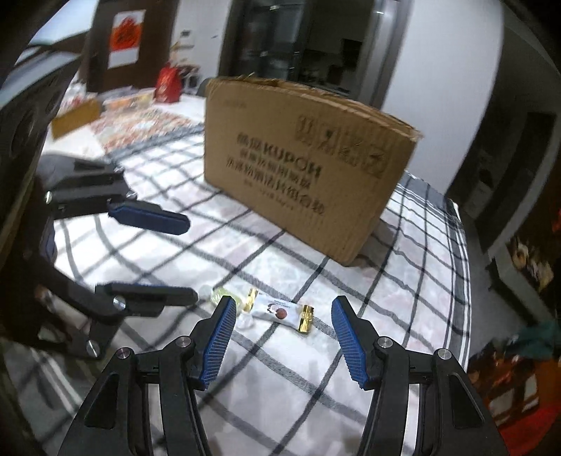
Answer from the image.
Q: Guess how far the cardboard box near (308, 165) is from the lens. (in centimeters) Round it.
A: 18
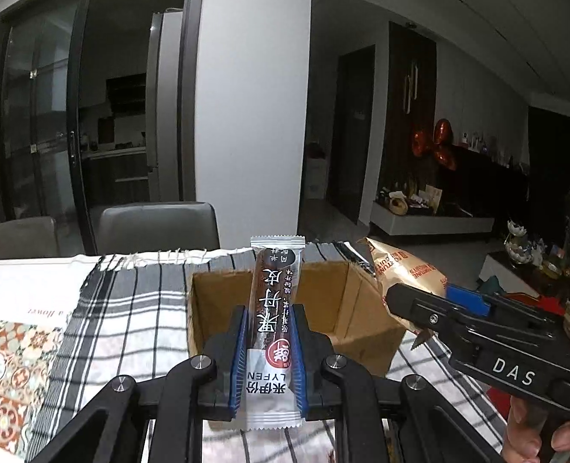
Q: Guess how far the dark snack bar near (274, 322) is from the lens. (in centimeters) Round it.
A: 11
